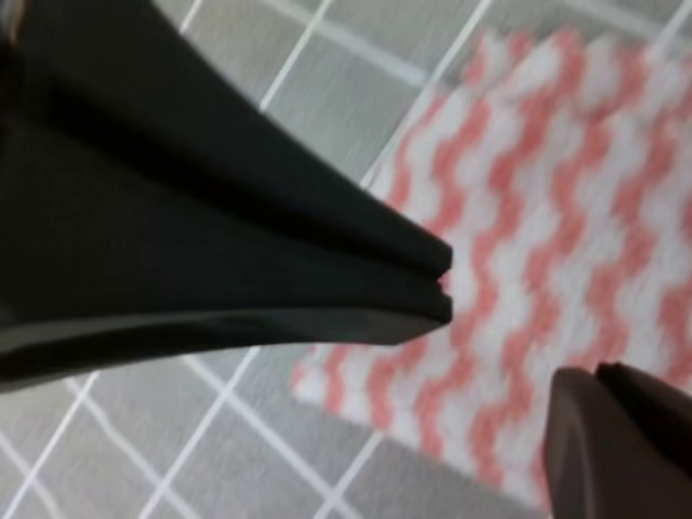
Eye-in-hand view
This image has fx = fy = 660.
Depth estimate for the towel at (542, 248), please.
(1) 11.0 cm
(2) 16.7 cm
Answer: 2
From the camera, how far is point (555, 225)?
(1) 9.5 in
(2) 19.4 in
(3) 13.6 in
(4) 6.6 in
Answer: 4
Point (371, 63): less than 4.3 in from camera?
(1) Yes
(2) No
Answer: 2
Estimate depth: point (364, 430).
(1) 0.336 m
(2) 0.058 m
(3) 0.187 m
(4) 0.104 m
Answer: 3
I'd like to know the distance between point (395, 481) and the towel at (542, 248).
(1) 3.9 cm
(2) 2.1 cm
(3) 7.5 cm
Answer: 3
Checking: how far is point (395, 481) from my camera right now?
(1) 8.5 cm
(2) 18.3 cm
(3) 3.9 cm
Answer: 2
